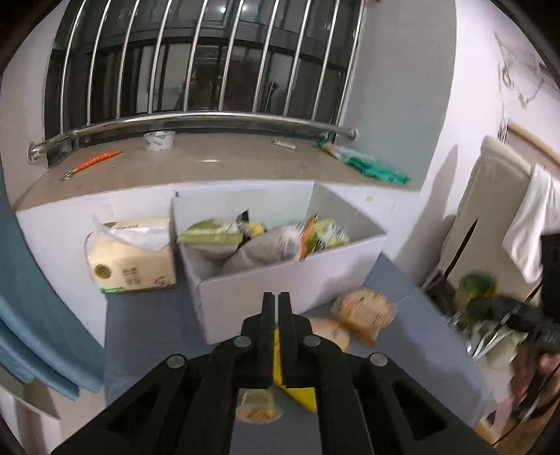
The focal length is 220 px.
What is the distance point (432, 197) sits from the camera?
0.685m

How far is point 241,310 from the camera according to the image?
0.225 meters

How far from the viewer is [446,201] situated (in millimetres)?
758

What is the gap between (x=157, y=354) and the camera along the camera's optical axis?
21.0 centimetres

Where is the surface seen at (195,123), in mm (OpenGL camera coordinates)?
(-323, 480, -732)

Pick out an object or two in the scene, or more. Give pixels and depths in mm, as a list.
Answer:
- blue table [147,333]: 229 mm

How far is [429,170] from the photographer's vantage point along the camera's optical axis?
0.583m

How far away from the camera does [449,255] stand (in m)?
0.699

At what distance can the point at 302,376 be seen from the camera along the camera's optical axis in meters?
0.065

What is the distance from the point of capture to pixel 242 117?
0.676m

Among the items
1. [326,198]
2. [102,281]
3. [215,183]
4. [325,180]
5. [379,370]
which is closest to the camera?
[379,370]

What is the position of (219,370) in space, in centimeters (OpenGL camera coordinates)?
(-1.9, -4.4, -6.2)

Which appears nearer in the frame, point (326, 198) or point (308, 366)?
point (308, 366)

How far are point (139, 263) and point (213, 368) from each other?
24.8 centimetres

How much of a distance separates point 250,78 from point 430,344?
94.4 cm

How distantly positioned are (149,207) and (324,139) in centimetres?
95.1

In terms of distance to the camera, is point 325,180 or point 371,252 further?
point 325,180

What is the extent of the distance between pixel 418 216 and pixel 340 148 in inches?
16.21
